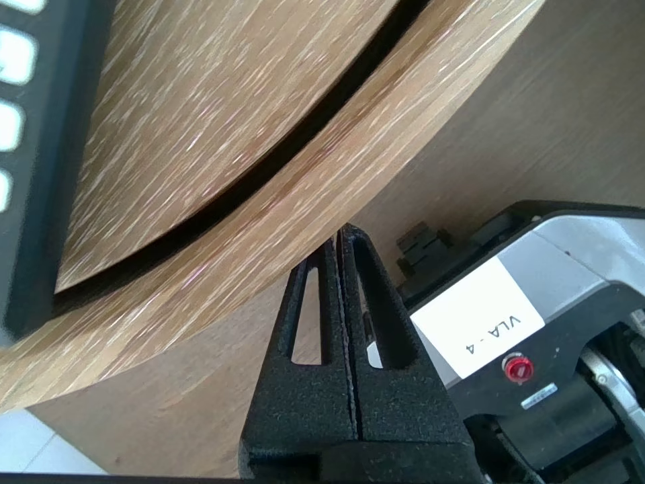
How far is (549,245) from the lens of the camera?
0.439m

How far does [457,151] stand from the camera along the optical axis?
652 millimetres

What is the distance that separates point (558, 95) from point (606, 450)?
464mm

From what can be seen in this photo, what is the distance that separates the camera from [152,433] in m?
0.797

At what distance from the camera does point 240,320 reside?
29.04 inches

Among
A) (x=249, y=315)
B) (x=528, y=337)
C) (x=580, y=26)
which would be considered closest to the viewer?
(x=528, y=337)

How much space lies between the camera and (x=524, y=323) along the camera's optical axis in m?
0.459

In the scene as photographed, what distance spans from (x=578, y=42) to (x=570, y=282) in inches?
14.33

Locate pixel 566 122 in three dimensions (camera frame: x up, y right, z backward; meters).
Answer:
(0.169, 0.344, -0.640)

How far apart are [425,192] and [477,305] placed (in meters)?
0.255

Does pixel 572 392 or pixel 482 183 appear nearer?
pixel 572 392

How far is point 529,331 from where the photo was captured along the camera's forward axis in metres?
0.461

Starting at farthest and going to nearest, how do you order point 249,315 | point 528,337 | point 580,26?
point 249,315 → point 580,26 → point 528,337

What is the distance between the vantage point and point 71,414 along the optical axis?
0.791 m

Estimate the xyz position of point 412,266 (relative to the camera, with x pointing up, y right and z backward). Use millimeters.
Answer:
(-33, 117, -585)

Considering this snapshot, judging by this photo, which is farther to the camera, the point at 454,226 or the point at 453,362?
the point at 454,226

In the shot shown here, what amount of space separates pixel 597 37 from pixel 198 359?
0.775 m

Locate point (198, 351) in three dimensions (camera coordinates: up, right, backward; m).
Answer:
(-0.192, -0.217, -0.752)

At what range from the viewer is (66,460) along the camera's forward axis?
2.566 ft

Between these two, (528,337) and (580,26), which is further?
(580,26)

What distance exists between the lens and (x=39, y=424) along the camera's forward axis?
790 millimetres

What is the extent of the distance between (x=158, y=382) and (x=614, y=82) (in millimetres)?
854

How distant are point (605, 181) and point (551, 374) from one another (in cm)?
33.8
